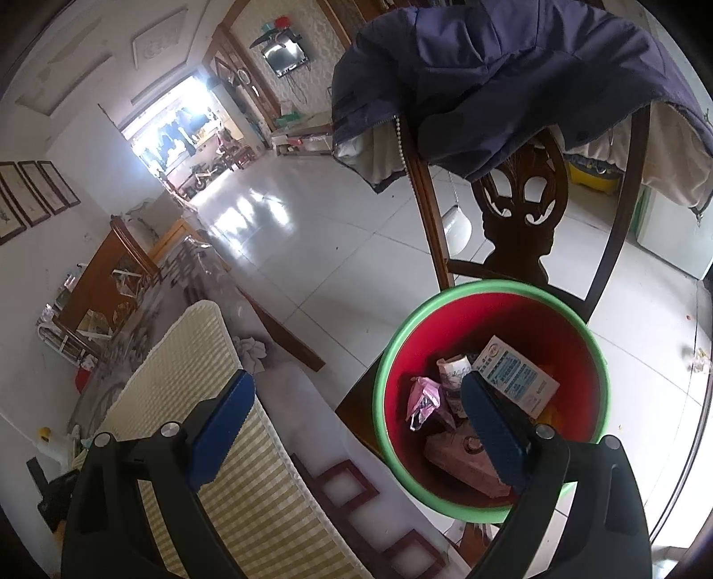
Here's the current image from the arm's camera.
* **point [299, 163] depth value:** 285.7 cm
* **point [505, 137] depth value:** 26.7 cm
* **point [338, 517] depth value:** 13.7 cm
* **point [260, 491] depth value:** 16.7 cm
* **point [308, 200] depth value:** 213.2 cm
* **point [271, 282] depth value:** 166.5 cm
